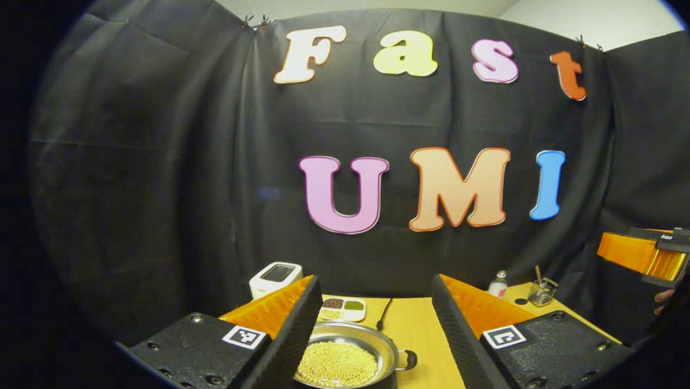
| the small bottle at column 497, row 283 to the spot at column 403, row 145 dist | 588 millimeters. |
